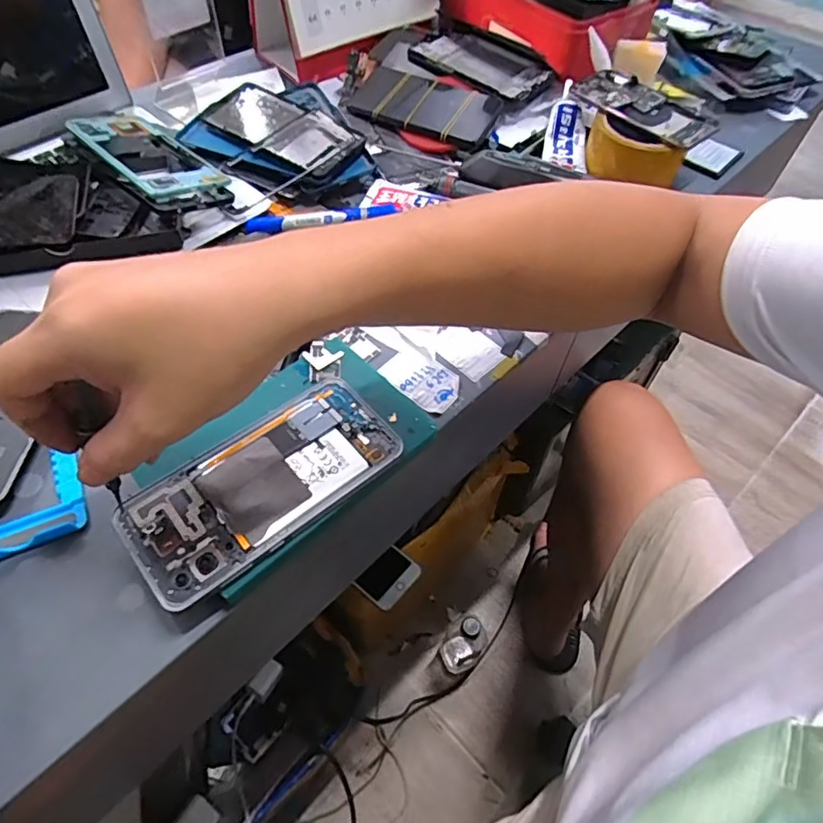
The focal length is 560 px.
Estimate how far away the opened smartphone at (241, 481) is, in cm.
33.4
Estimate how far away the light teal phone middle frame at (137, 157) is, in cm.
50.7
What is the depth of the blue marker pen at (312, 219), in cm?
48.4
